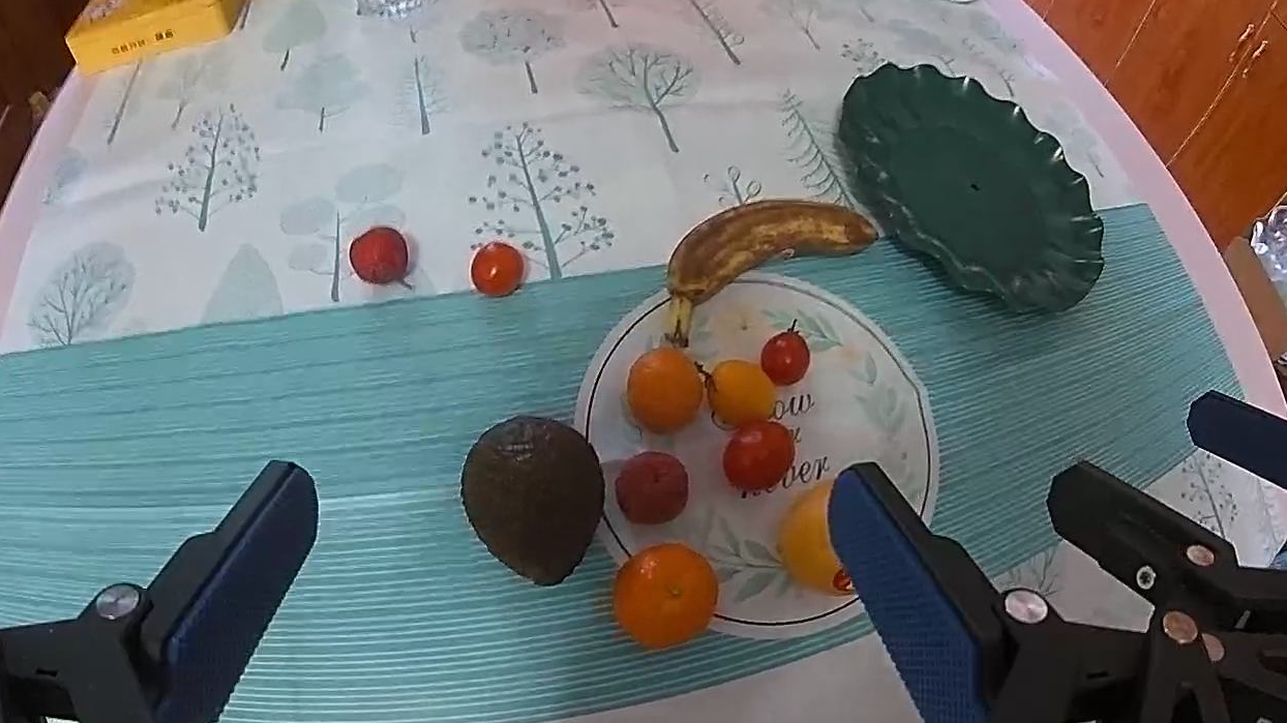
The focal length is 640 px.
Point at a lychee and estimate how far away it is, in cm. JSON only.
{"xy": [653, 486], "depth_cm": 27.3}
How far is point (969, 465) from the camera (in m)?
0.301
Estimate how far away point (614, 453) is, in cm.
30.7
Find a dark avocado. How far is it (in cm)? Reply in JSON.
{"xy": [534, 499], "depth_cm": 24.0}
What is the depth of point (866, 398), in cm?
32.5
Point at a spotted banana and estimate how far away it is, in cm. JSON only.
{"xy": [767, 238], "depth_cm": 34.7}
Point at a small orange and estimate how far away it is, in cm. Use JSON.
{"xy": [665, 595], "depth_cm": 23.7}
